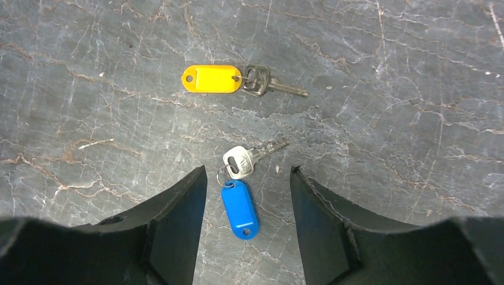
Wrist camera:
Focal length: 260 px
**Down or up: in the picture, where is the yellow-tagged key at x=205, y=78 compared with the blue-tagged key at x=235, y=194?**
up

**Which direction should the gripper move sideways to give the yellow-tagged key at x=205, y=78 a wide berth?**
right

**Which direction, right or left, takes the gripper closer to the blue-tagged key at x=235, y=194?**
left

